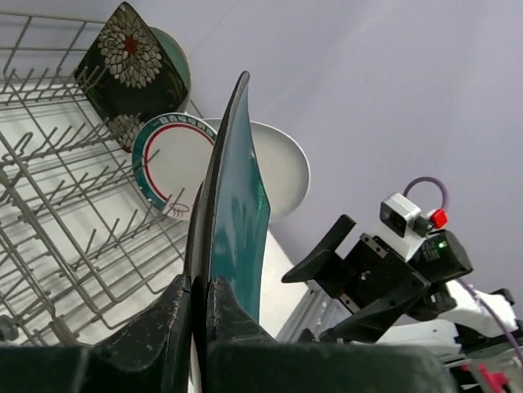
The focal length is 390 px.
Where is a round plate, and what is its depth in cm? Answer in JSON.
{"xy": [281, 157], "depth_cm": 68.6}
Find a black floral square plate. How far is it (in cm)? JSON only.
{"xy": [127, 74], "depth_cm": 69.1}
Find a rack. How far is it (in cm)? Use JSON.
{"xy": [45, 166], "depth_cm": 64.8}
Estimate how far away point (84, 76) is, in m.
0.729
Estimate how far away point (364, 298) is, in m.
0.491
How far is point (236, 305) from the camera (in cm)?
10.6
